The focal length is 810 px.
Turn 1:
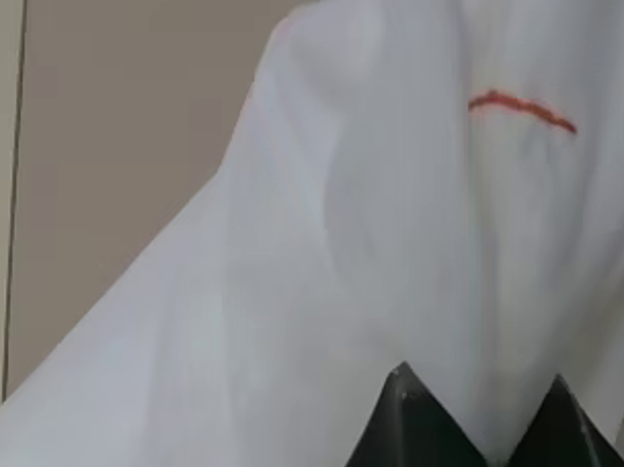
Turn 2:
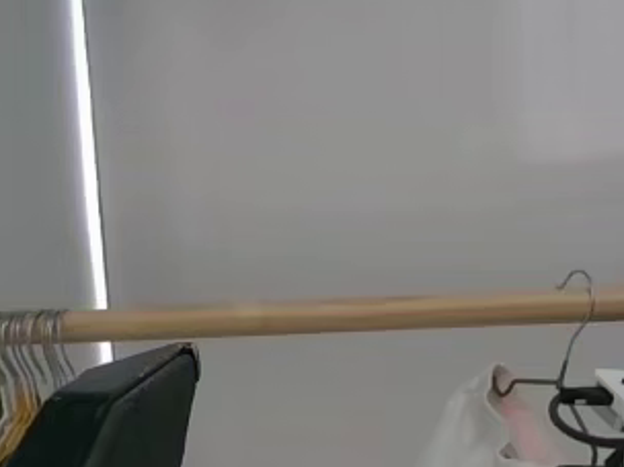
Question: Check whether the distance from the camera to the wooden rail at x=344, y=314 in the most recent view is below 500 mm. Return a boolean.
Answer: false

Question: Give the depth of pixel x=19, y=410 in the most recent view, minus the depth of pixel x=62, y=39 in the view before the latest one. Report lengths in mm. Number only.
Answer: 498

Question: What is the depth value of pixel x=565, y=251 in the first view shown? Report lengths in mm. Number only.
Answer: 72

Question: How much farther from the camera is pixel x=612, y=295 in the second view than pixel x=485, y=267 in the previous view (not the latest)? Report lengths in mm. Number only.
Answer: 519

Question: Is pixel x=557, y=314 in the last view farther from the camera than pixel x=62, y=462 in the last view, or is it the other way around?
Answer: pixel x=557, y=314 in the last view

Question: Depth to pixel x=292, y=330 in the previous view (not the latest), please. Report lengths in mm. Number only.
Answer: 114

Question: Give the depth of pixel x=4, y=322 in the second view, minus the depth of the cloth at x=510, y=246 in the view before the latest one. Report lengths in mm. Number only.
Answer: 729

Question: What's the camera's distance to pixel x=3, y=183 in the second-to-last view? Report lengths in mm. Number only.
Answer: 290

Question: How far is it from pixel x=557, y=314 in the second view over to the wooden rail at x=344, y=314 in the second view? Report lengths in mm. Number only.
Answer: 199

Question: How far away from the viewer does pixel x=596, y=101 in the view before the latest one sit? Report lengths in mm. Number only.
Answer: 82

